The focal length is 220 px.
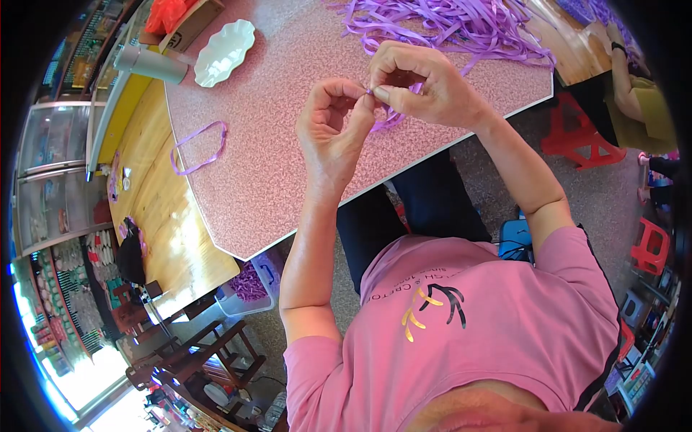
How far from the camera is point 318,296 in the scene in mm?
321

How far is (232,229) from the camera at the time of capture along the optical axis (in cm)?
42.0

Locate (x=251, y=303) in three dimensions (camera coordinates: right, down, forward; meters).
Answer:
(-0.602, 0.486, 1.205)

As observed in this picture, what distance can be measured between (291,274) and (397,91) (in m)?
0.266

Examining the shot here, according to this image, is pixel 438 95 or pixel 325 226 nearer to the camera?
pixel 438 95

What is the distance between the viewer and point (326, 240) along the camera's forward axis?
288 millimetres

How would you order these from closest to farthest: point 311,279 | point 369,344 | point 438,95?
point 438,95
point 369,344
point 311,279

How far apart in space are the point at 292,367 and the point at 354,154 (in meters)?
0.266

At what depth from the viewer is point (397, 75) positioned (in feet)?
0.640

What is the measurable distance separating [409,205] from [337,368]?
0.362m

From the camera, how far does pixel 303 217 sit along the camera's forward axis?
0.262m

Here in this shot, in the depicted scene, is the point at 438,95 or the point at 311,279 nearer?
the point at 438,95

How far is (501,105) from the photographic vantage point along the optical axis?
26.8 centimetres

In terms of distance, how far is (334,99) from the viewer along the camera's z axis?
0.670 feet

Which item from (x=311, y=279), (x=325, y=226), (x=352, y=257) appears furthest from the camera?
(x=352, y=257)

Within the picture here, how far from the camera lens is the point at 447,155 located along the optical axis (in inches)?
15.62

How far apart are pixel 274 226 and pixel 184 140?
34.5 cm

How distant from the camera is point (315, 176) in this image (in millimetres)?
222

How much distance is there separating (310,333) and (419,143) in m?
0.322

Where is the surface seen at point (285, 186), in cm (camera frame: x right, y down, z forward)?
(-11.2, -6.8, 37.5)

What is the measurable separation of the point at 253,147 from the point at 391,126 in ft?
0.827

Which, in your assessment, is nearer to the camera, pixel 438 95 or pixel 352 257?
pixel 438 95

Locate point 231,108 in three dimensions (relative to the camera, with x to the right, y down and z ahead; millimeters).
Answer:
(-244, -243, 368)
